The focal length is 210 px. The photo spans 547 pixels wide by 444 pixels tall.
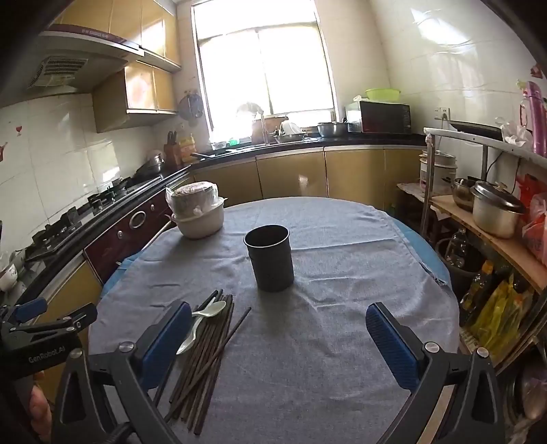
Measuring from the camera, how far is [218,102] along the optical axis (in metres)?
1.54

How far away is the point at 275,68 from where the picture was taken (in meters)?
1.38

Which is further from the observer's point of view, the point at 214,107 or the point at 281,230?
the point at 214,107

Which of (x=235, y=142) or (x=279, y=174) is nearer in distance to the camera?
(x=279, y=174)

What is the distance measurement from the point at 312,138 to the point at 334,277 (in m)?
1.35

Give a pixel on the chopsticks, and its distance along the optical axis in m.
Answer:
(205, 355), 0.274 m

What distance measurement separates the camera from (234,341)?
297 mm

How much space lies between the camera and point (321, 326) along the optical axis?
0.30m

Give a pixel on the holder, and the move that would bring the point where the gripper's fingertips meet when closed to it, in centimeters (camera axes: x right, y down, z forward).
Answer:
(270, 256), offset (-1.2, -1.0, 21.5)

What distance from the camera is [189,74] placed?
4.306 ft

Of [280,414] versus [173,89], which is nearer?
[280,414]

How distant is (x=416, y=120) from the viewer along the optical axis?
1.17 meters

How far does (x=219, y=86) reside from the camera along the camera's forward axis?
1457 mm

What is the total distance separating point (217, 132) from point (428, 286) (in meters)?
1.93

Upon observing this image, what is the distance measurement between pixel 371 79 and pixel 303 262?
1912 mm

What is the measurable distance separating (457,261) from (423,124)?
1.10m

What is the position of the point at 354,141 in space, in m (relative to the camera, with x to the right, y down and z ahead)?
(0.485, -0.626, 1.151)

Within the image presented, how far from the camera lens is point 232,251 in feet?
1.74

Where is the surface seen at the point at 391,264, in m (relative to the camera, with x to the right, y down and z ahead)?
(0.235, 0.050, 0.386)
